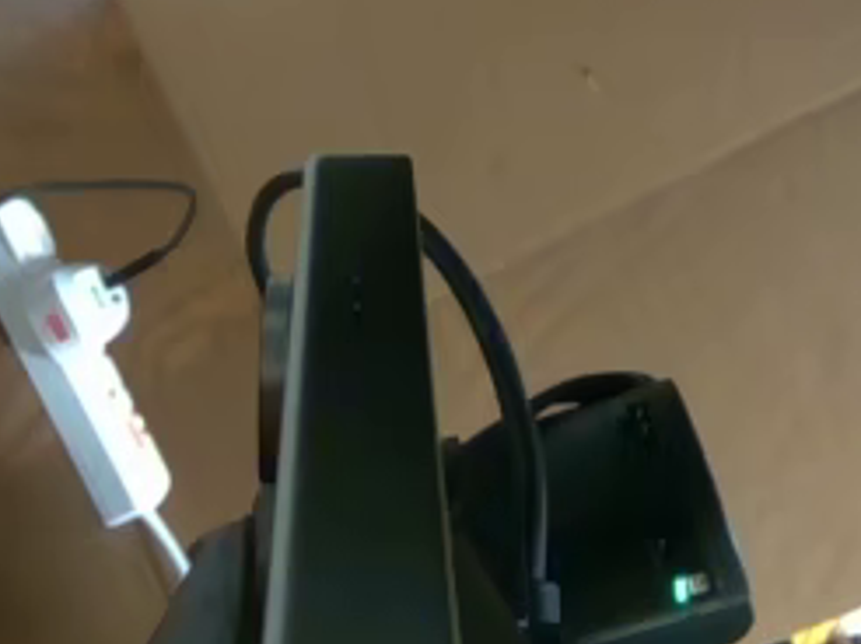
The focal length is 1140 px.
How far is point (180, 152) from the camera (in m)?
1.065
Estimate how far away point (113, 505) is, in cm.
66.9
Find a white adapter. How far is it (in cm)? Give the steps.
Pixel: (64, 313)
Edges: (7, 199), (162, 498)
Size in the image = √((162 - 7)² + (498 - 199)²) = 337 px
Actual size ≈ 20.4 cm
Distance = focal length · actual size / size in the image = 1140 · 20.4 / 337 = 69.0 cm
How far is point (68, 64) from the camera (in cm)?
92.5
